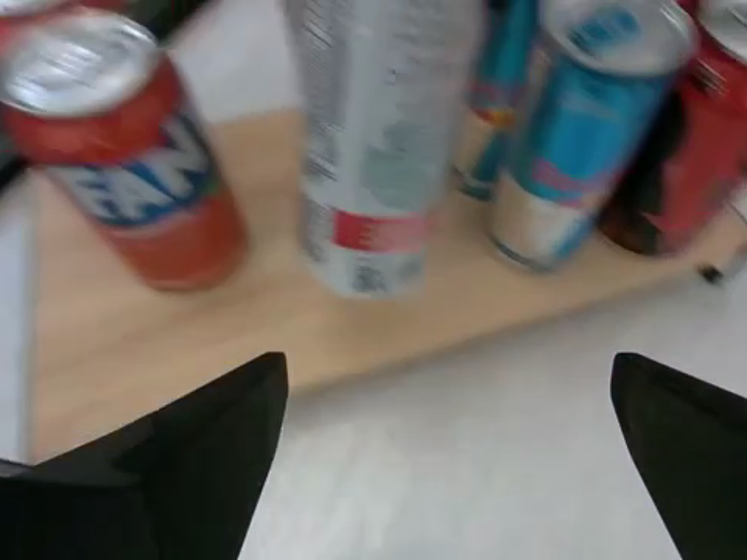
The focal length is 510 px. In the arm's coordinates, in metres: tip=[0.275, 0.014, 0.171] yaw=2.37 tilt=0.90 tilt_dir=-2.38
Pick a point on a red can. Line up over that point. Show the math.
Red can: pixel (131, 148)
Spot straight below the gripper: (407, 500)
Offset right in the picture ≈ -0.107 m
Offset up in the picture ≈ 0.096 m
Picture right, in the arm's axes = (cos(yaw), sin(yaw)) = (cos(2.37), sin(2.37)) = (-0.717, 0.697)
Picture up, in the arm's axes = (-sin(yaw), cos(yaw)) = (-0.697, -0.717)
Move = offset right × picture right + offset up × picture up = -0.107 × (-0.717, 0.697) + 0.096 × (-0.697, -0.717) = (0.010, -0.143) m
Target = tip + move = (0.275, 0.014) + (0.010, -0.143) = (0.285, -0.129) m
Length of the move = √(0.010² + (-0.143)²) = 0.143 m
Lined up to begin with (within 0.02 m)? 0.143 ≥ 0.02, so no
